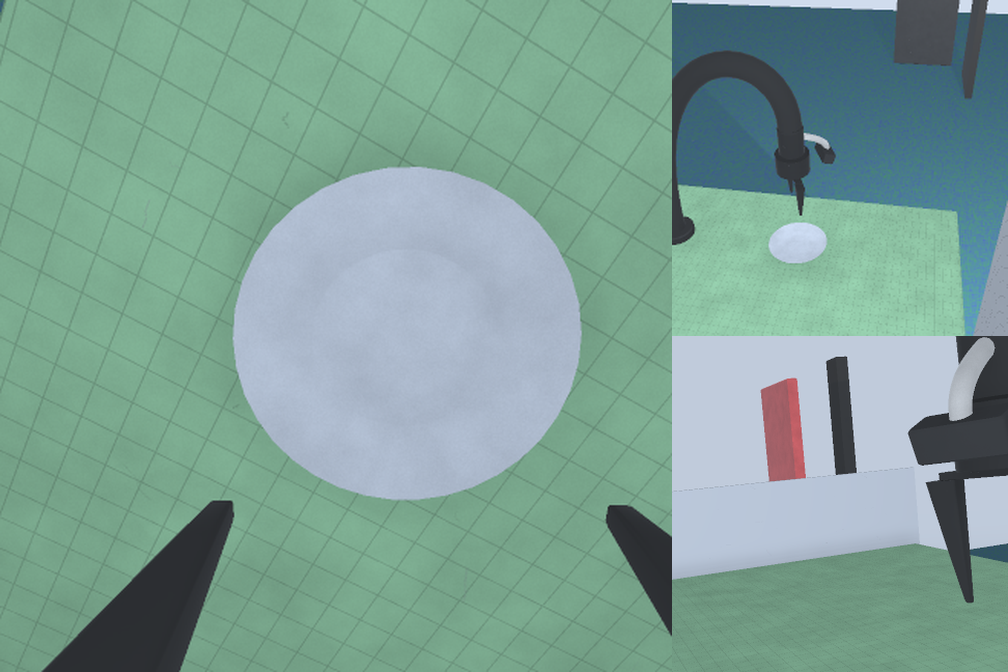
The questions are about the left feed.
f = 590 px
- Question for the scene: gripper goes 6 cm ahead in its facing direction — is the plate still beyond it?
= Yep.
